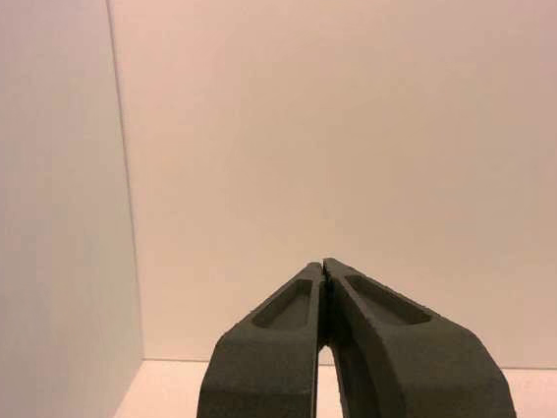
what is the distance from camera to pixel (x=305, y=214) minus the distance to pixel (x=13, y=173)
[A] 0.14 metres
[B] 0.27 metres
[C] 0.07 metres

[A]

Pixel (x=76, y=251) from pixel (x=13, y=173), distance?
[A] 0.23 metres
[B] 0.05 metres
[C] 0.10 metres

[C]

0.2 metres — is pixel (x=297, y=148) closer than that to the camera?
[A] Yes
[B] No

[B]

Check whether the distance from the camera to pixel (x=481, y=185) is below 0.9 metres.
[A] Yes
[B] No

[A]

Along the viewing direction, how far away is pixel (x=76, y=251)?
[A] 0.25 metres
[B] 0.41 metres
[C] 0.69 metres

[B]

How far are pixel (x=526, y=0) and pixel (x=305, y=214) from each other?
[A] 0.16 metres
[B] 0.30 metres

[B]

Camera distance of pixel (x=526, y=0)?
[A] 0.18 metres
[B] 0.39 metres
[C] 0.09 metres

[B]

